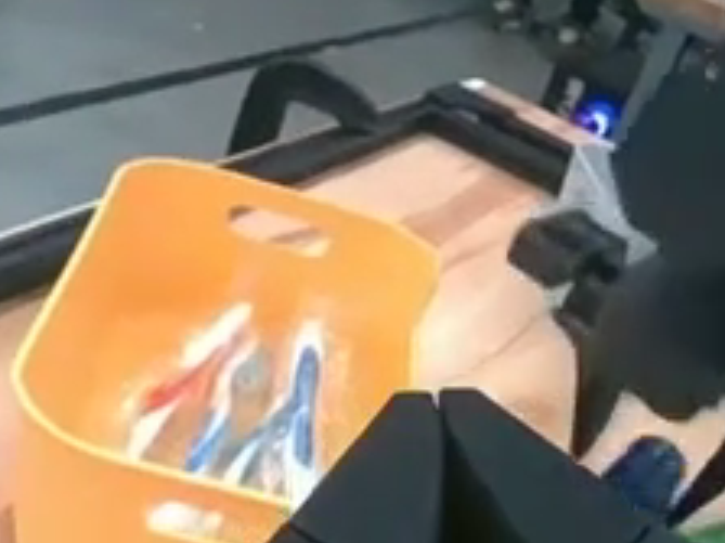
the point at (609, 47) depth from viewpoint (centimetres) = 322
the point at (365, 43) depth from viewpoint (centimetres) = 400
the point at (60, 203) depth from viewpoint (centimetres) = 240
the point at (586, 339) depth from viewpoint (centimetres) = 44
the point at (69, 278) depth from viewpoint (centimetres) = 37
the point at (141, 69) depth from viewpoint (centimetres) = 321
